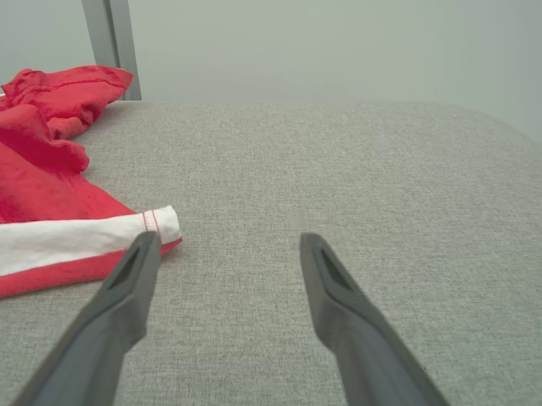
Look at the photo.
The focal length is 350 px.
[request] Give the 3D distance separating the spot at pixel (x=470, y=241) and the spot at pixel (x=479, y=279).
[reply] 3.3cm
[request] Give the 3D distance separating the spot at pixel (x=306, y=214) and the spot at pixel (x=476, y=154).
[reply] 19.4cm
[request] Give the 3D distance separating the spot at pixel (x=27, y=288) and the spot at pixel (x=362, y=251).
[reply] 19.1cm
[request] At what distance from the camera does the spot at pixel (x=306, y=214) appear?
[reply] 24.5cm
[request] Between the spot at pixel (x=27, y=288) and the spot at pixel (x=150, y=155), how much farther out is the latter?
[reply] 11.7cm
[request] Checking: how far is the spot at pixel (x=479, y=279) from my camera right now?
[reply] 21.8cm
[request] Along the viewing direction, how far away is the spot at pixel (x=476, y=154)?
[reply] 34.5cm
